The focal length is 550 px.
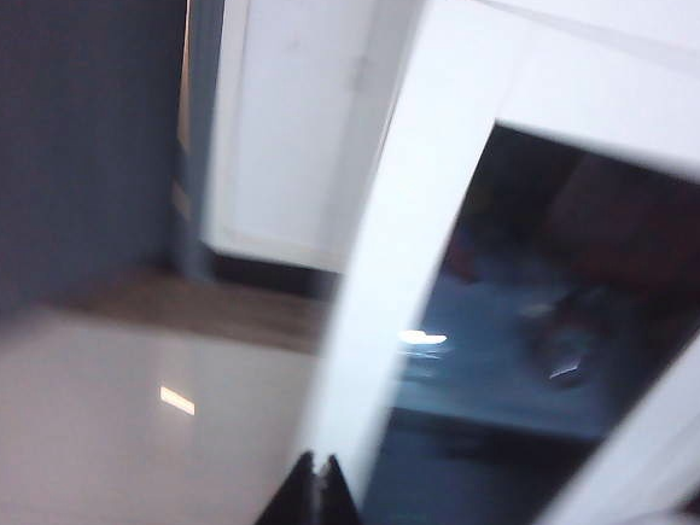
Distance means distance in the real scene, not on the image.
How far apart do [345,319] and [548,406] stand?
0.990 feet

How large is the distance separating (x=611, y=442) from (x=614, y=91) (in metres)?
0.43

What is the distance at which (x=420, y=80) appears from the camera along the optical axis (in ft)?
1.28

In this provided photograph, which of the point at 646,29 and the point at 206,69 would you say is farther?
the point at 206,69

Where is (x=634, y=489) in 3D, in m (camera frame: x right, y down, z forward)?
(0.356, 0.284, 0.681)

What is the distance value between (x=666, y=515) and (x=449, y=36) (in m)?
0.67

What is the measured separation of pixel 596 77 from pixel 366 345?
0.994 feet

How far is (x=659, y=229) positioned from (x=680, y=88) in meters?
0.14

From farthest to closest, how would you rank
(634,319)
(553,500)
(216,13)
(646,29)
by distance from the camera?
1. (216,13)
2. (553,500)
3. (634,319)
4. (646,29)

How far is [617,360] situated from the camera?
22.92 inches

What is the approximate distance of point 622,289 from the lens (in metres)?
0.52

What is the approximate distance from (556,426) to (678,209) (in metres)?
0.33

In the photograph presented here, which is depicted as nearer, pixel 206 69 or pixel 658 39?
pixel 658 39

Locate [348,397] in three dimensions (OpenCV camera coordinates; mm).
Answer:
(-2, 142, 576)

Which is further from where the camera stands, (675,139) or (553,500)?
(553,500)

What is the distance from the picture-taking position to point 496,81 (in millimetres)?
388

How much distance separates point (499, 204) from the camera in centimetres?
47.2

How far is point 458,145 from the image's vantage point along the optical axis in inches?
16.50

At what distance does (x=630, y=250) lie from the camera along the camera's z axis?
49.1 cm

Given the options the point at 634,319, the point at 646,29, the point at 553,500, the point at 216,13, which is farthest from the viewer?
the point at 216,13

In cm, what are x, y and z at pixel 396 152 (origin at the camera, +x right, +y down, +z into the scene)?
(3.5, -8.4, 41.5)

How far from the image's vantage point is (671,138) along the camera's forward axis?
1.311ft

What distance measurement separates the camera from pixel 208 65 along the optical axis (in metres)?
1.12
